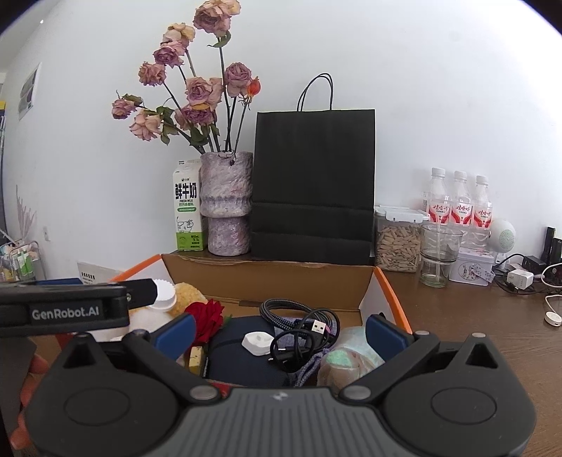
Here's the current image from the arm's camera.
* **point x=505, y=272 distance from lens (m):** 0.455
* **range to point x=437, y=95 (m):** 0.459
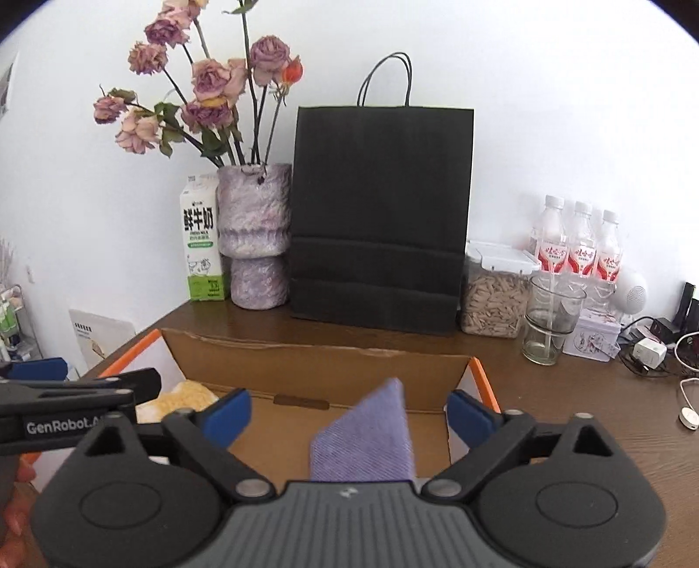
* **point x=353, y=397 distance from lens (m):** 0.320
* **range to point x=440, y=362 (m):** 0.291
